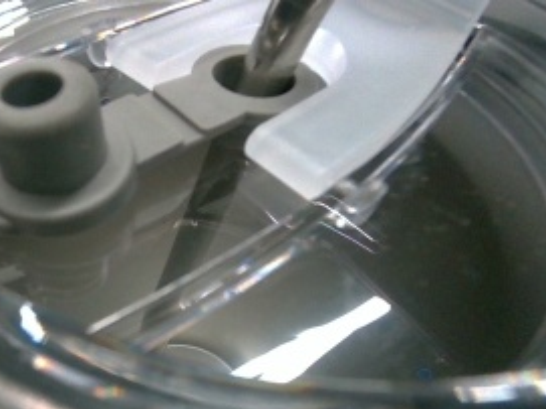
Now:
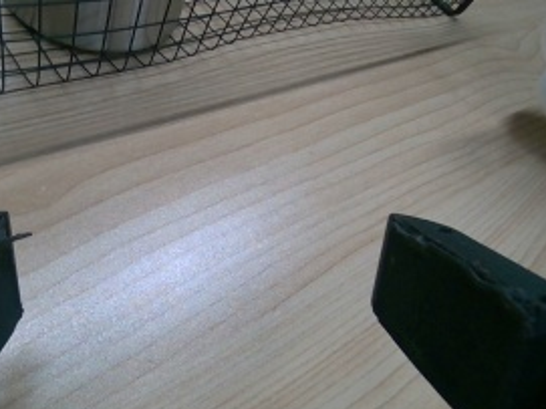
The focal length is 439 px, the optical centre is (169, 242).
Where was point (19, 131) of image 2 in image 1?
out of view
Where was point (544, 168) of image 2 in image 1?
out of view
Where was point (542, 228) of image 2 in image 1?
out of view
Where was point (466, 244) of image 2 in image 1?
on the gripper
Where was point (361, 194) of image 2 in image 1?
out of view
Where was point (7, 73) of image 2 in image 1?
out of view
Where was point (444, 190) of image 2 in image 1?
out of view
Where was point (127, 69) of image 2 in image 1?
out of view
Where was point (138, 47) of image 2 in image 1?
out of view
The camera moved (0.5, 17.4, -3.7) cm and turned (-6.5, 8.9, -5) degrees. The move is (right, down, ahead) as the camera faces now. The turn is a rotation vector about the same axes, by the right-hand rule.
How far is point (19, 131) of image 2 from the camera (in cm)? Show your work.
Match in image 1: out of view, so can't triangulate
Estimated depth ≈ 16.7 cm
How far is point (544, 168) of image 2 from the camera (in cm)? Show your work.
Match in image 1: out of view, so can't triangulate
Estimated depth ≈ 24.6 cm
